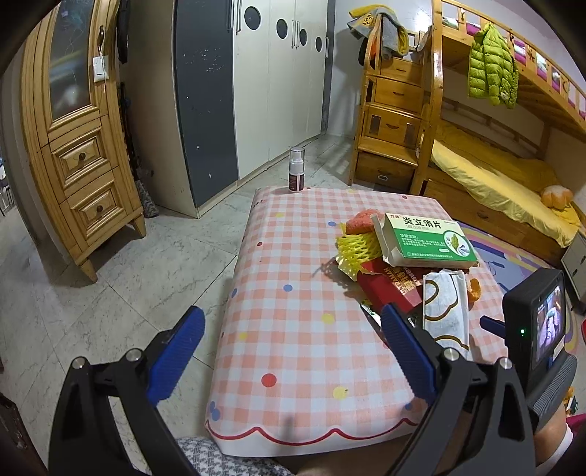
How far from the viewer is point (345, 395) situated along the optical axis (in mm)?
183

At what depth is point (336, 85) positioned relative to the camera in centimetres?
218.1

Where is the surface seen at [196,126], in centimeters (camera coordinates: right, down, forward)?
(-44.3, -56.3, 87.2)

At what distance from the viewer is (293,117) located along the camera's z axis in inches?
66.38

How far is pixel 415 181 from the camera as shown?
124.4 cm

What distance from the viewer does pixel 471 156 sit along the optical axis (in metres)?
1.378

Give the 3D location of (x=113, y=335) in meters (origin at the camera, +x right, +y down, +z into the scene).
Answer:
(-0.668, 0.328, 0.598)

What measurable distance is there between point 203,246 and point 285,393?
903 millimetres

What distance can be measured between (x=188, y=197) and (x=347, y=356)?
1097mm

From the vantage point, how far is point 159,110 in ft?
2.506

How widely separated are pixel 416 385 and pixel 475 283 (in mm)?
312

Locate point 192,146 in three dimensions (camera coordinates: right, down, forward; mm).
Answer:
(-466, -472, 906)

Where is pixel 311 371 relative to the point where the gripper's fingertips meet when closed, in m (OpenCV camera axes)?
(0.019, 0.092, 0.074)

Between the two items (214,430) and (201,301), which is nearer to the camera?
(214,430)

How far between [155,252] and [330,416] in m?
1.035

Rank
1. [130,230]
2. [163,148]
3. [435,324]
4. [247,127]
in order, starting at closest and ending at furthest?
[435,324] → [163,148] → [130,230] → [247,127]

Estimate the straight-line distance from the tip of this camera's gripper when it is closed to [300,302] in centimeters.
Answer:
14.5

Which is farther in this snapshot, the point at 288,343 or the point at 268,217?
the point at 268,217

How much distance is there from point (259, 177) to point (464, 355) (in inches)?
60.81

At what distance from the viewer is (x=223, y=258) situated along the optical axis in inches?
36.65

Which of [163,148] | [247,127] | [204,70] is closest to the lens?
[204,70]

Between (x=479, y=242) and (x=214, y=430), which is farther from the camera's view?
(x=479, y=242)

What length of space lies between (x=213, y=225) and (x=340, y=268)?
3.087ft

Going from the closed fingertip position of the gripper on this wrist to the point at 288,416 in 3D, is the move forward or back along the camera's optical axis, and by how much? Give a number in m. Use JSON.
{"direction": "forward", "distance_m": 0.038}

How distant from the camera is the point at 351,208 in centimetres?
44.2

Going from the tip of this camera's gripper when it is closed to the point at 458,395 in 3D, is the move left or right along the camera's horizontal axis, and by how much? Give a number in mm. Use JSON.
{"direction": "right", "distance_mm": 51}

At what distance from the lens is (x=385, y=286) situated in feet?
0.812
